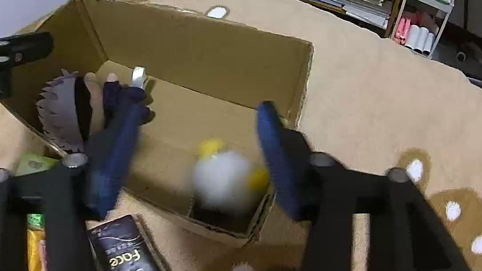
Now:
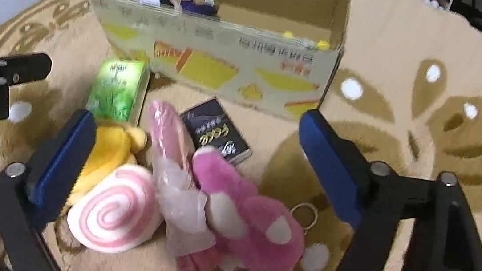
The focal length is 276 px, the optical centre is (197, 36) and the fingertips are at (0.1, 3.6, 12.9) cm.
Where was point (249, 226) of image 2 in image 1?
out of view
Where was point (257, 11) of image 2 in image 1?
[199, 92]
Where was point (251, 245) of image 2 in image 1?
out of view
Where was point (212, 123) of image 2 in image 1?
[123, 246]
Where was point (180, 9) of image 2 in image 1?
[100, 97]
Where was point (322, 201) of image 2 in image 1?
out of view
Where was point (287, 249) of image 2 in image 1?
out of view
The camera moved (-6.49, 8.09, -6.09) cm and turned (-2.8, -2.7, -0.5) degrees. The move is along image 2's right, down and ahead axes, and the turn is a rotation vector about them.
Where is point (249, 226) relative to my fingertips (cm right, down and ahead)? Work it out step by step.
Same point in image 1: out of view, so can't triangulate
Depth ≈ 15.0 cm
Right of the camera ≈ 3.5 cm
Down from the camera ≈ 12.7 cm
From the fingertips = (right, down, depth) - fingertips = (3.5, 12.7, 15.0) - (0.1, 3.6, 12.9) = (3.4, 9.1, 2.1) cm
Between the fingers? no
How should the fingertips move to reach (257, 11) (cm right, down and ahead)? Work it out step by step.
Same point in image 1: (199, 92)
Lens distortion: small
Without the rotation = (199, 92) rotated by (2.8, 2.7, 0.5) degrees = (212, 78)
Parallax in y = 78 - 11 = 67 px
Pixels from centre = 78 - 36 = 42 px
Depth = (focal length × move down - pixels from centre × move ahead) / parallax = (276 × 8.09 - 42 × (-6.09)) / 67 = (2232.84 - (-255.78)) / 67 = 2488.62 / 67 = 37.1 cm
Right of the camera = (x - centre x) × depth / focal length = (257 - 197) × 37.1 / 276 = 8.1 cm
Down from the camera = (y - centre y) × depth / focal length = (11 - 36) × 37.1 / 276 = -3.4 cm
From the fingertips = (right, down, depth) - fingertips = (8.1, -3.4, 37.1) - (0.1, 3.6, 12.9) = (8.0, -7.0, 24.2) cm
Between the fingers? no
